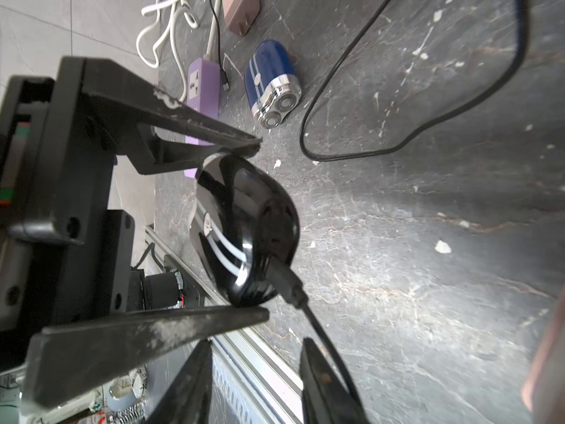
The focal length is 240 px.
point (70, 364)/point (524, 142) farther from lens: Point (524, 142)
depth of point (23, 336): 0.08 metres
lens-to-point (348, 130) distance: 0.20 metres
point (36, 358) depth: 0.06 metres
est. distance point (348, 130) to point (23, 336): 0.22 metres
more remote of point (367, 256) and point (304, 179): Point (304, 179)
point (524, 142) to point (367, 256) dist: 0.10 metres
